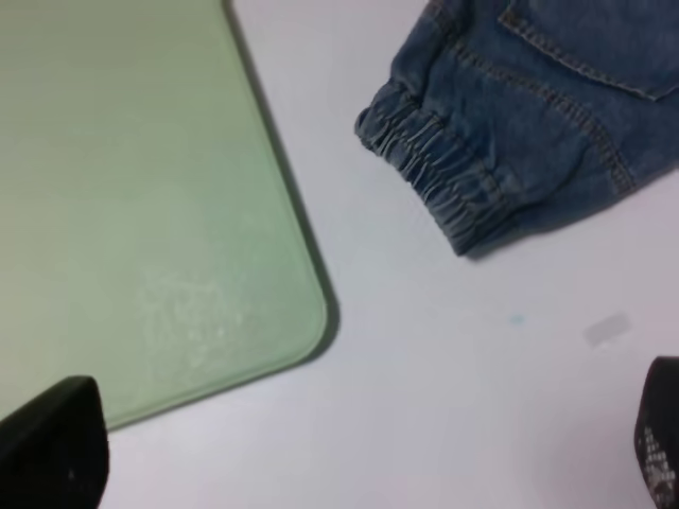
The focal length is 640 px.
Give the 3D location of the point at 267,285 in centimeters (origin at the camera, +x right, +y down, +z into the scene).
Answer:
(-5.3, 1.9, 44.3)

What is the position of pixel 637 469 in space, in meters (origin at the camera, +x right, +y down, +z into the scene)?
(0.046, 0.033, 0.103)

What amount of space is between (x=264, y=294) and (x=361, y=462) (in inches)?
5.04

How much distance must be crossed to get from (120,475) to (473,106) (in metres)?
0.324

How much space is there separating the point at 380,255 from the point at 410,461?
0.446 ft

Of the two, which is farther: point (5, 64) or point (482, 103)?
point (5, 64)

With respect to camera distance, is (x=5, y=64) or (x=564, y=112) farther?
(x=5, y=64)

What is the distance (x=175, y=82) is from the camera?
0.481 meters

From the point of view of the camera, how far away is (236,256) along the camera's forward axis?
0.450 m

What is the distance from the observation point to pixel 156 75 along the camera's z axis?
484 mm

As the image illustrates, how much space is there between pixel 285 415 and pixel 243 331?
63 mm

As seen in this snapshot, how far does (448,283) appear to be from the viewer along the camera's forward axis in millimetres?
430

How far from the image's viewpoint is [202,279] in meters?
0.450

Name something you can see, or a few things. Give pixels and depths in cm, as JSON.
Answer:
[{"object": "waistband", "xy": [446, 171], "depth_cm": 37.9}]

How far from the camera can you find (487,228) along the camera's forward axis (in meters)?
0.394

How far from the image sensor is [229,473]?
1.392 ft

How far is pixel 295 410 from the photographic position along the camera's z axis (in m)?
0.427
